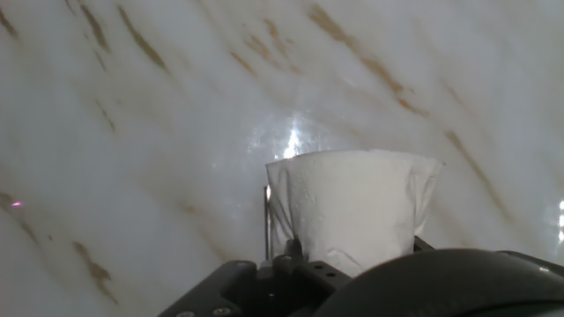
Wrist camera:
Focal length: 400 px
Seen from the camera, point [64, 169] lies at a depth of thirty-one centimetres.
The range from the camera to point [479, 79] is thirty-three centimetres.
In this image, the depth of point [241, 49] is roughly thirty-three centimetres.
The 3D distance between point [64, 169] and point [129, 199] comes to six centimetres.
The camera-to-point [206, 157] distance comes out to thirty-one centimetres.
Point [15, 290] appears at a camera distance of twenty-nine centimetres.
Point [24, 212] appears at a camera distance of thirty centimetres.
